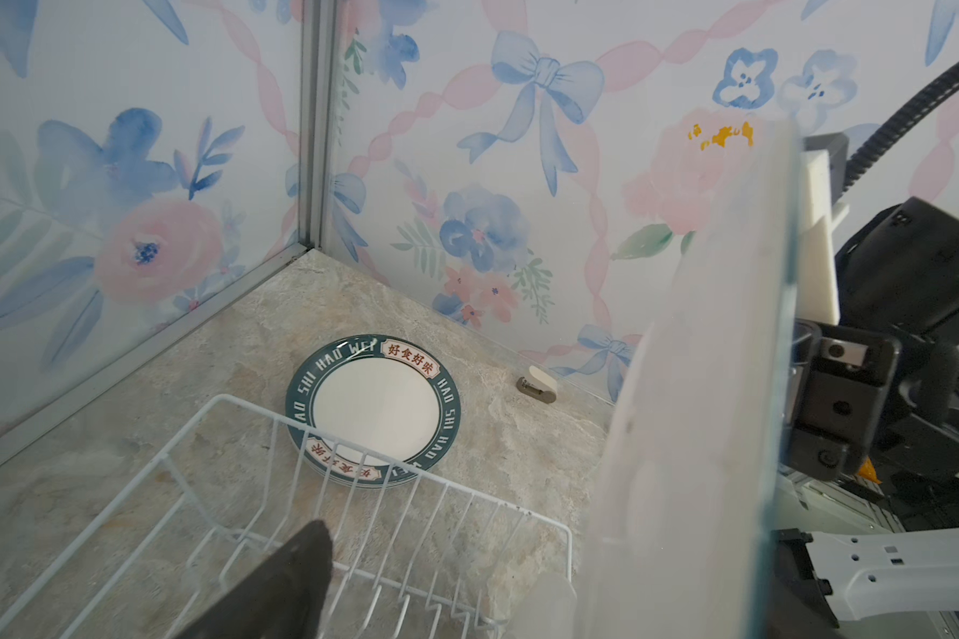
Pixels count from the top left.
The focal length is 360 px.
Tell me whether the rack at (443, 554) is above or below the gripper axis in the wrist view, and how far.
down: 287mm

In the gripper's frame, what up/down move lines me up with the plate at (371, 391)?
down: 185mm

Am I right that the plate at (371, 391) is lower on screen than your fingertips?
no

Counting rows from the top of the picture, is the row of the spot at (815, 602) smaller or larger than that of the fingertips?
larger

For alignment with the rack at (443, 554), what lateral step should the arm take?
left: 67mm

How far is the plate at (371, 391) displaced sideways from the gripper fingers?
left: 171mm

